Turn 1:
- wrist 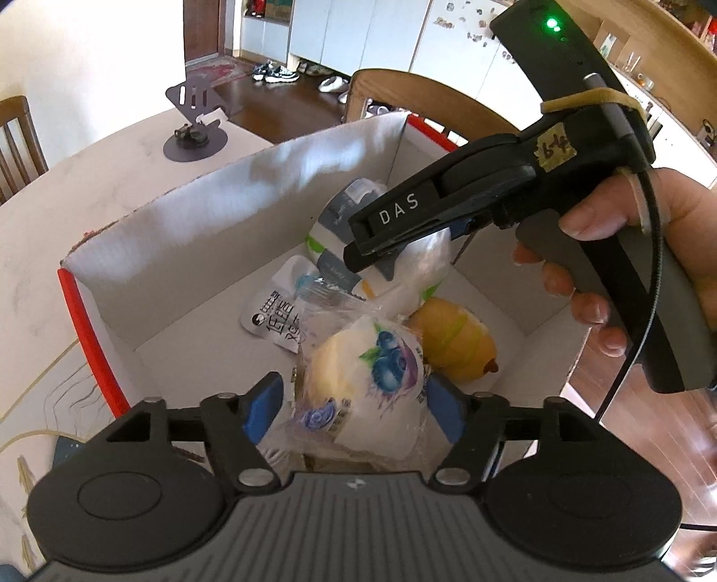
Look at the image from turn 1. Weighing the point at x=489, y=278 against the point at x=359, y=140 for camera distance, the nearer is the point at x=359, y=140.
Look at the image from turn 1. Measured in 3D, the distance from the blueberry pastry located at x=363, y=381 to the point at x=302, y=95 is 89.2 inches.
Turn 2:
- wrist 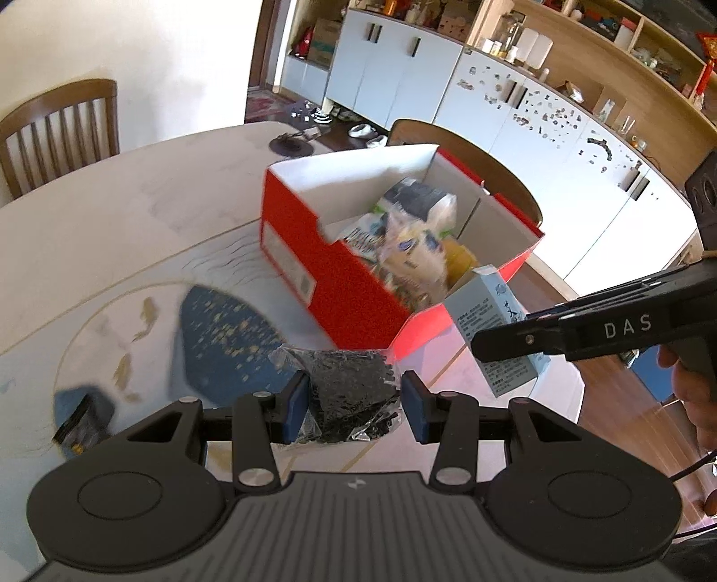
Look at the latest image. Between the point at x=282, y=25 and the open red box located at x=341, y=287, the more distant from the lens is the point at x=282, y=25.
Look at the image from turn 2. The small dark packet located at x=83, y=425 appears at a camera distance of 7.0 inches.
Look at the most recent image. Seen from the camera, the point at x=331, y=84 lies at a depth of 87.9 inches.
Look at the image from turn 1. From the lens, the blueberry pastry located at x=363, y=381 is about 5.3 inches away.
